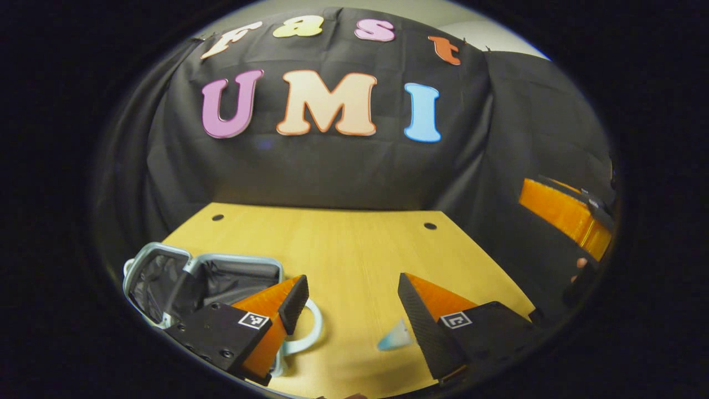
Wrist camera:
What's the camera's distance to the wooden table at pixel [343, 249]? From the viewpoint of this photo, the wooden table at pixel [343, 249] is 18.8 inches away.
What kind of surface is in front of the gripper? A light wooden tabletop
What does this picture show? A fisheye view from a gripper with orange and black fingers shows a wooden table with an open light-blue case and a small bluish object on it, in front of a black cloth with colorful letters reading "Fast UMI".
